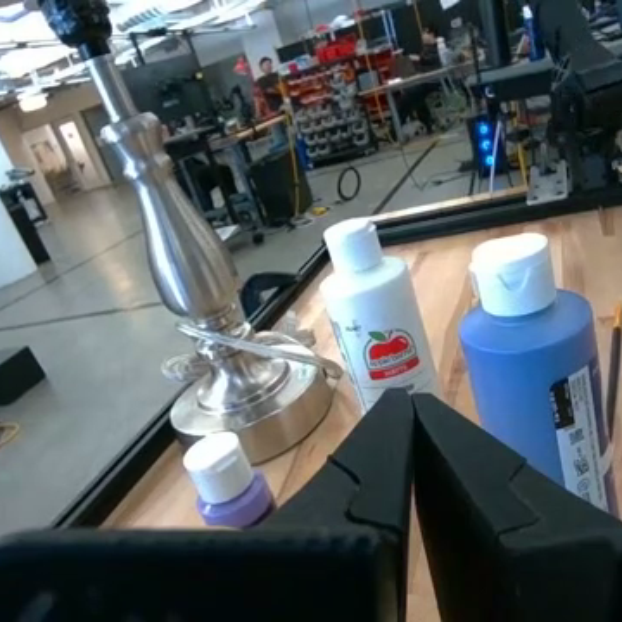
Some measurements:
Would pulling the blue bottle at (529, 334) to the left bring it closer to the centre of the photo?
yes
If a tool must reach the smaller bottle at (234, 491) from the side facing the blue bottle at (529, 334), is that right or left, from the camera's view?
right
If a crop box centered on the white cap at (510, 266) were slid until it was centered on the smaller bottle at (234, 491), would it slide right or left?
left
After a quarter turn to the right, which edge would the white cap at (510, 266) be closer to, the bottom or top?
bottom
